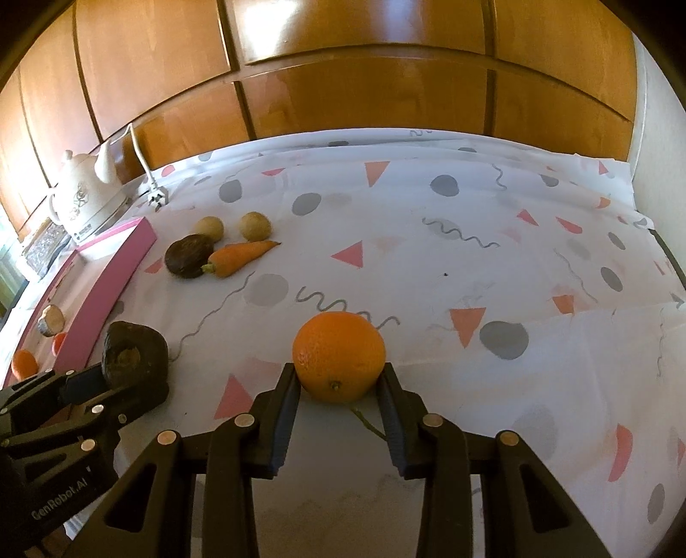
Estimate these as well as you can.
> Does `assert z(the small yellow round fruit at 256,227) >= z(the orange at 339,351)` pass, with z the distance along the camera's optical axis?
yes
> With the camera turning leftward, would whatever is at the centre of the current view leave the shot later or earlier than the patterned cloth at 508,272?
later
